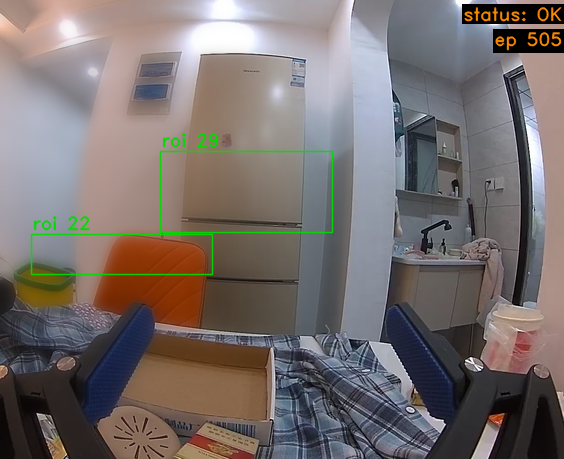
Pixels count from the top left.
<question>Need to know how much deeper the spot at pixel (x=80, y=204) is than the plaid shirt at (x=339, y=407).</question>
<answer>4.2 ft</answer>
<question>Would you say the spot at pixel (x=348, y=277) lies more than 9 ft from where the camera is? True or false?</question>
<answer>False</answer>
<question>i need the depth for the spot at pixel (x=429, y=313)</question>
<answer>4.5 ft</answer>
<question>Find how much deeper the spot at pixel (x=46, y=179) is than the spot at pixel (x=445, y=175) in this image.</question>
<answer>1.3 ft</answer>
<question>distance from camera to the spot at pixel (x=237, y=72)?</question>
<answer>3.9 ft</answer>
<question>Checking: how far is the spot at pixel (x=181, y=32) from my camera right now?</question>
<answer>5.3 ft</answer>
